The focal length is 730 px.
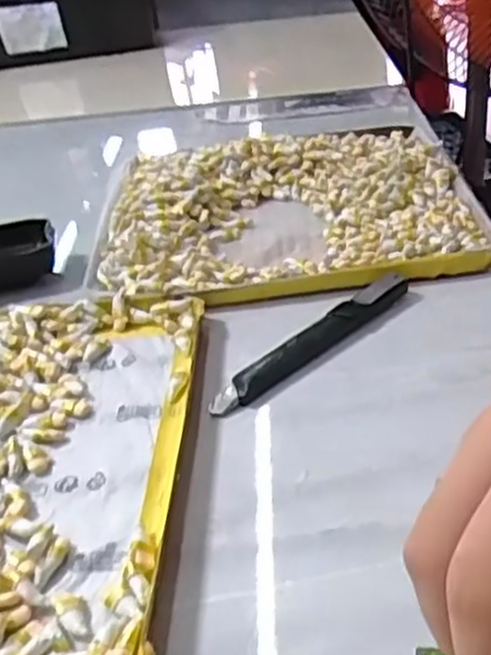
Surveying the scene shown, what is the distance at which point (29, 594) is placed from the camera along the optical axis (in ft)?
0.816

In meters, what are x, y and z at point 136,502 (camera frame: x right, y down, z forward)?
(-0.041, 0.068, 0.283)

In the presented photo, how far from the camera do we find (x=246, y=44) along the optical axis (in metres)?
0.996

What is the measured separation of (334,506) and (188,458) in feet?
0.224

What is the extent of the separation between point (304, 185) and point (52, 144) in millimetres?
327

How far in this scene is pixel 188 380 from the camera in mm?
341

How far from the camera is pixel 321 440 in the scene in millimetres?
300

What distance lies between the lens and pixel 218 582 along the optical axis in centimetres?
24.8

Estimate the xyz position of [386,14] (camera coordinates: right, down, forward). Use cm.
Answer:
(13.8, -30.0, 71.6)

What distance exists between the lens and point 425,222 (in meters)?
0.447

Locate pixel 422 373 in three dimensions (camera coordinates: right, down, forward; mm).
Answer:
(83, 22, 331)

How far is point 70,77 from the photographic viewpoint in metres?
0.916

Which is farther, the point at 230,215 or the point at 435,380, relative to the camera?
the point at 230,215

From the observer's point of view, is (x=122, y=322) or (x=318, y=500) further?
(x=122, y=322)

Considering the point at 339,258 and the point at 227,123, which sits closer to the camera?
the point at 339,258

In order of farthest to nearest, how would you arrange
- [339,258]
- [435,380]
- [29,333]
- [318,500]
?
[339,258], [29,333], [435,380], [318,500]

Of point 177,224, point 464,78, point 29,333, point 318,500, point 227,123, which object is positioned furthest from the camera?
point 464,78

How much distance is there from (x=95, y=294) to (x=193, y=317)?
2.38 inches

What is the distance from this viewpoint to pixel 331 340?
357 millimetres

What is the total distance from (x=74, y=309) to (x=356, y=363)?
15.4 centimetres

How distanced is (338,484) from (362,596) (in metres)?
0.051

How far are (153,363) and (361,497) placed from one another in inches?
5.45

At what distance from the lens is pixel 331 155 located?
0.528 m
